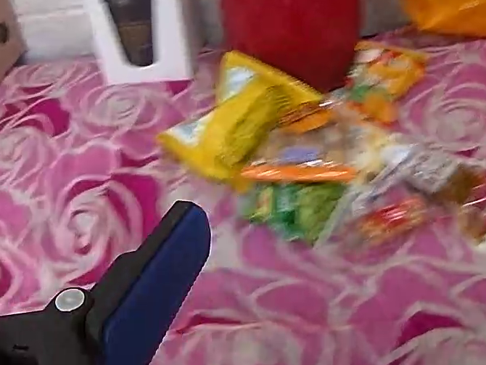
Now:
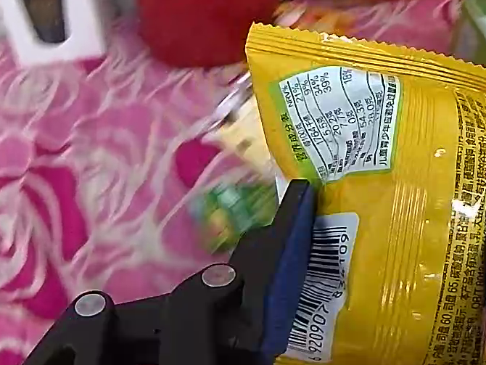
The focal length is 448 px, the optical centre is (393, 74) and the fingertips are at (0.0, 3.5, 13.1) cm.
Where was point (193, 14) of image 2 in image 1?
[279, 46]
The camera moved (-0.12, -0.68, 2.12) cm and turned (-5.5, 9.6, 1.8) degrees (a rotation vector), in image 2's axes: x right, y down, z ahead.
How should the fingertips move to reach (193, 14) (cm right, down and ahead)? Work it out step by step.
Match in image 1: (279, 46)
Lens distortion: too large to triangulate
Estimated depth ≈ 32.8 cm
Right of the camera ≈ -15.9 cm
Down from the camera ≈ -4.8 cm
From the fingertips = (right, down, depth) − fingertips = (-15.9, -4.8, 32.8) − (0.0, 3.5, 13.1) = (-15.9, -8.3, 19.7) cm
Between the fingers? no
